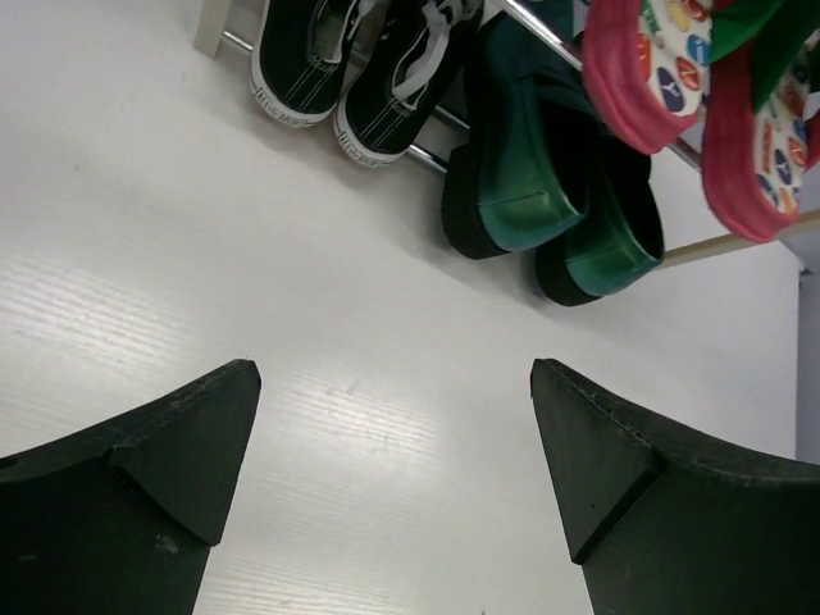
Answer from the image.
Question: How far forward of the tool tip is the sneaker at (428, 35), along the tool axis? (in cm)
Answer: 31

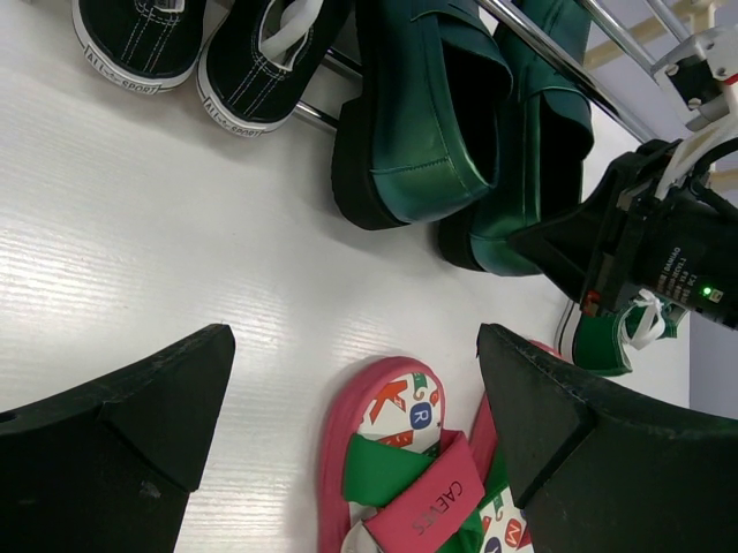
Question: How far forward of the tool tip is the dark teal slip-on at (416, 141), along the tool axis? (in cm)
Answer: 17

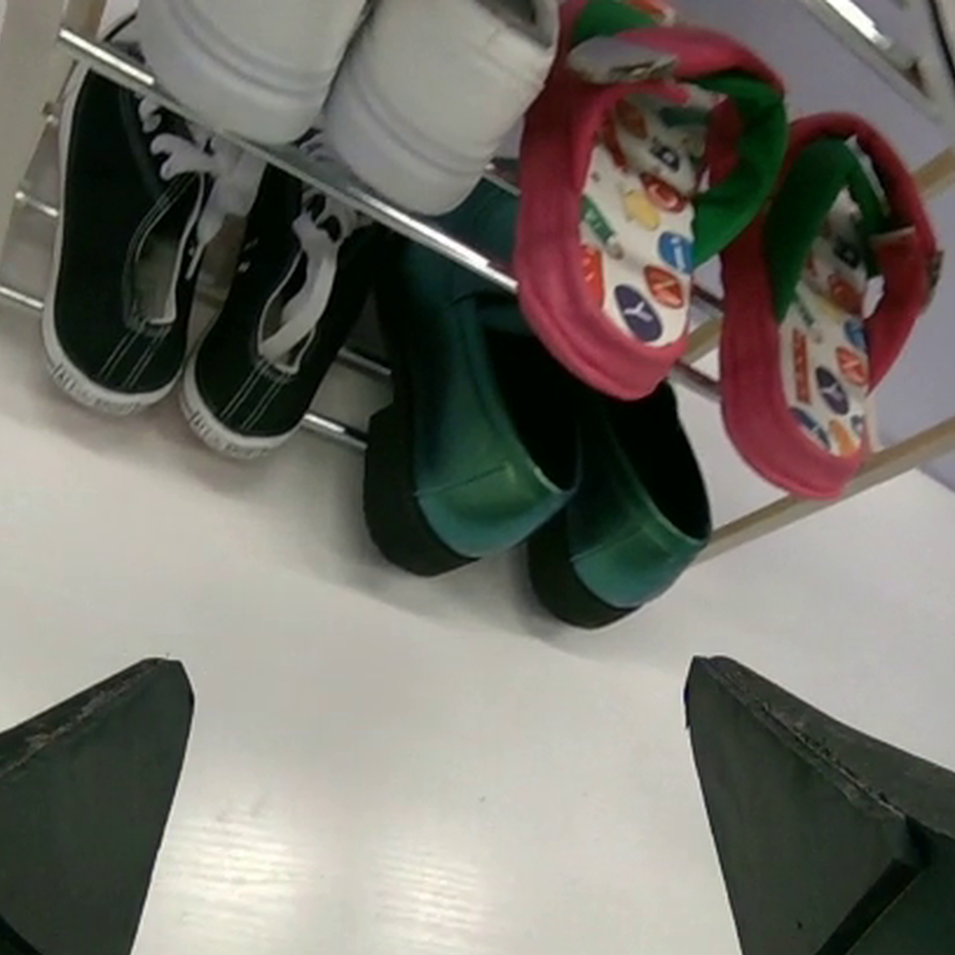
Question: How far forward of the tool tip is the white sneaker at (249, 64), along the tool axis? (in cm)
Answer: 25

